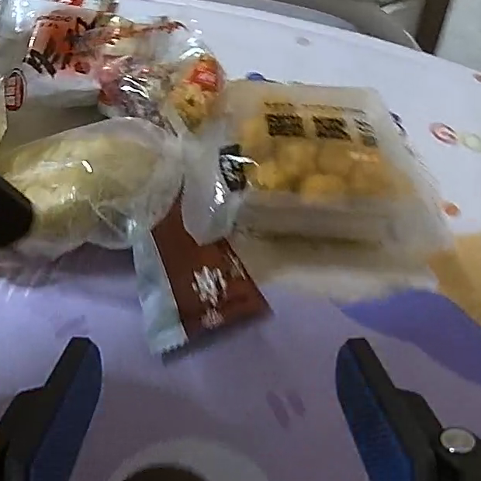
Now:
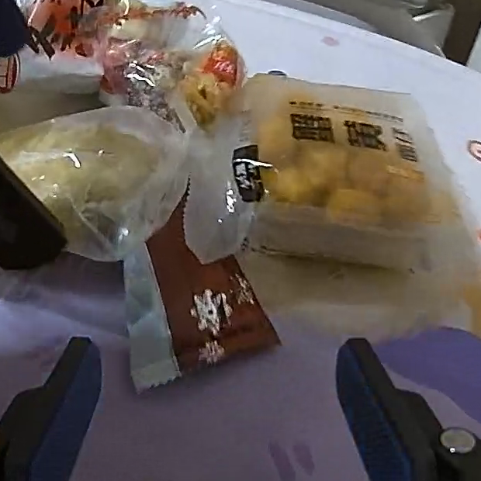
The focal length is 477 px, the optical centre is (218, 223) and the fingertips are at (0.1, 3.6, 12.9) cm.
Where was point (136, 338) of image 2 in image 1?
[148, 311]
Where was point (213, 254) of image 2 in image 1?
[208, 237]
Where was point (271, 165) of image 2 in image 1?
[252, 160]
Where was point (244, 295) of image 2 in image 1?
[237, 270]
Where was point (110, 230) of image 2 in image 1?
[121, 223]
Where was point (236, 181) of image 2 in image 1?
[223, 175]
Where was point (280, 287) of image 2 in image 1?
[267, 262]
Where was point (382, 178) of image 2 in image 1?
[348, 165]
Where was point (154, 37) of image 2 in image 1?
[143, 52]
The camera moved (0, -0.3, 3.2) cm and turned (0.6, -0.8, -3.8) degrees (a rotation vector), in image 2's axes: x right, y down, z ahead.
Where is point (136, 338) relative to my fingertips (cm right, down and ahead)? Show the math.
In image 1: (148, 311)
Lens distortion: small
With the camera's turn undone = (148, 311) rotated by (-0.6, 0.8, 3.8) degrees = (149, 311)
Shift in y = 311 − 338 = -27 px
Pixels from centre = 311 − 223 = 88 px
Depth = (focal length × move down − pixels from centre × move ahead) / shift = (477 × (-0.3) − 88 × 3.2) / (-27) = (-143.1 − 281.6) / (-27) = -424.7 / (-27) = 15.7 cm
Right of the camera ≈ -2.8 cm
Down from the camera ≈ 3.9 cm
From the fingertips = (right, down, depth) − fingertips = (-2.8, 3.9, 15.7) − (0.1, 3.6, 12.9) = (-2.9, 0.3, 2.8) cm
Between the fingers? no
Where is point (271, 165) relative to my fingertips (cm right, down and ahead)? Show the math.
In image 1: (252, 160)
Lens distortion: small
With the camera's turn undone = (252, 160) rotated by (-0.6, 0.8, 3.8) degrees = (263, 168)
Shift in x = 263 − 271 = -8 px, too small to triangulate
Depth ≈ 16.8 cm
Right of the camera = (x − centre x) × depth / focal length = (271 − 218) × 16.8 / 477 = 1.9 cm
Down from the camera = (y − centre y) × depth / focal length = (165 − 223) × 16.8 / 477 = -2.0 cm
From the fingertips = (right, down, depth) − fingertips = (1.9, -2.0, 16.8) − (0.1, 3.6, 12.9) = (1.8, -5.6, 3.9) cm
Between the fingers? no
